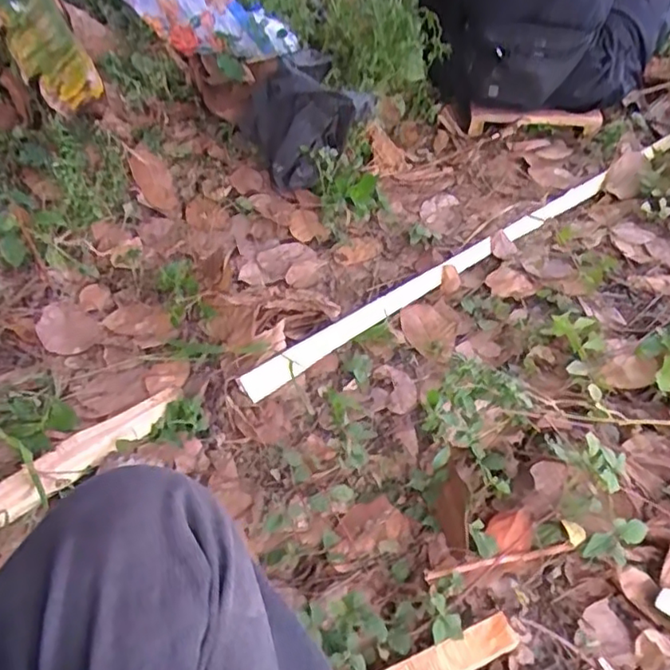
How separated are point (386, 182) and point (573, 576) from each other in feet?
2.85

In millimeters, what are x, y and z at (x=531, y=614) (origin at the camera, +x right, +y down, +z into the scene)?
(216, 307, 674)

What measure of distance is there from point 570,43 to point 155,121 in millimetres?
905

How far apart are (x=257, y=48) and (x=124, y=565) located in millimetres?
1495

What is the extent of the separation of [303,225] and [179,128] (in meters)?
0.41

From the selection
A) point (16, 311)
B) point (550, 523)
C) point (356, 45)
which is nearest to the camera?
point (550, 523)

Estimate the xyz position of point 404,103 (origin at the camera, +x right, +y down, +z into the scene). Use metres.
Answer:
(0.164, -0.544, 1.442)

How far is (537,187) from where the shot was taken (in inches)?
50.94

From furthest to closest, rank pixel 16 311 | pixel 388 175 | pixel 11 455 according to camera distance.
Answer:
pixel 388 175 > pixel 16 311 > pixel 11 455

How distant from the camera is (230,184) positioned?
125.6cm

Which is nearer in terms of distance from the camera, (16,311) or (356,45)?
(16,311)

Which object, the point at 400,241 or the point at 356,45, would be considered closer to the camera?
the point at 400,241

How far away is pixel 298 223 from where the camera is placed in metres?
1.19

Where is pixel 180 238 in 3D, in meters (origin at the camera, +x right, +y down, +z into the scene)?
(-0.297, -0.185, 1.180)

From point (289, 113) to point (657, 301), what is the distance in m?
0.75

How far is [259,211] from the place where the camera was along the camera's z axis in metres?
1.20

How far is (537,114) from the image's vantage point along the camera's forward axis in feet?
4.55

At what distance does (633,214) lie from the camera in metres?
1.17

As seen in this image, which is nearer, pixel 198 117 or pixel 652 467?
pixel 652 467

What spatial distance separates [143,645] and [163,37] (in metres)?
1.63

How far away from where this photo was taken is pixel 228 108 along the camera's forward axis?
1.42 metres

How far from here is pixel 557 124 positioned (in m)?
1.41

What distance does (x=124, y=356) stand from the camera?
3.151 ft
